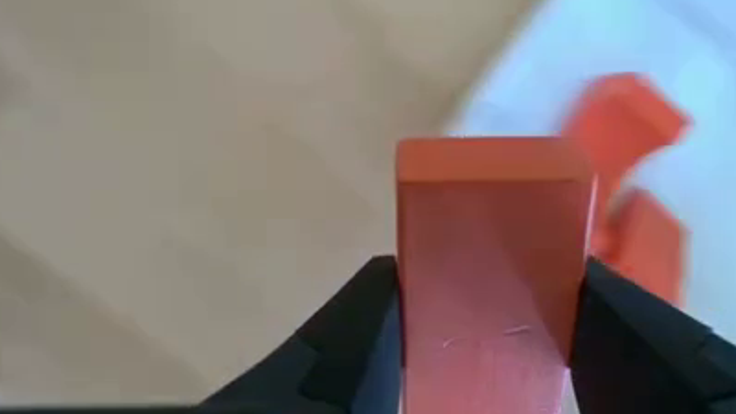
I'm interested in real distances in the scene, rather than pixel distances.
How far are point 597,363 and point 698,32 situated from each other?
18.9cm

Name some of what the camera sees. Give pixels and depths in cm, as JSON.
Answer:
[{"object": "red block", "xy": [492, 293], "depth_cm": 8.9}]

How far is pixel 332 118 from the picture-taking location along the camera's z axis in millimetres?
224

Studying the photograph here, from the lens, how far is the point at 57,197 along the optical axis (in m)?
0.220

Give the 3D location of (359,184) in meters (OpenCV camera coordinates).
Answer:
(-0.002, -0.008, 0.226)

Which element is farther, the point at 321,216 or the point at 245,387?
the point at 321,216

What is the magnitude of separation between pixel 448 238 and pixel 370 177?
142mm

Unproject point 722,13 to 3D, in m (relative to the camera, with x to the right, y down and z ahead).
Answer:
(0.135, -0.074, 0.213)

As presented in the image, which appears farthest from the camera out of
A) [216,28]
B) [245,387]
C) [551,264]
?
[216,28]

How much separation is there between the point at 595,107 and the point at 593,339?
140mm

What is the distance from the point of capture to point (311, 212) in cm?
22.6

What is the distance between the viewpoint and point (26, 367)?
0.736 ft

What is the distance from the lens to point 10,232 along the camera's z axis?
0.220 m

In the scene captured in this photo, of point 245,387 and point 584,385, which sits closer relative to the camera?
point 245,387

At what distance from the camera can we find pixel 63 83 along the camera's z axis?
217 millimetres

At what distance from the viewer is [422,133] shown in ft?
0.739

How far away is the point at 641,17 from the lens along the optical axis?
21.7 centimetres

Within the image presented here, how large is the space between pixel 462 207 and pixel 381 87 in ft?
0.484
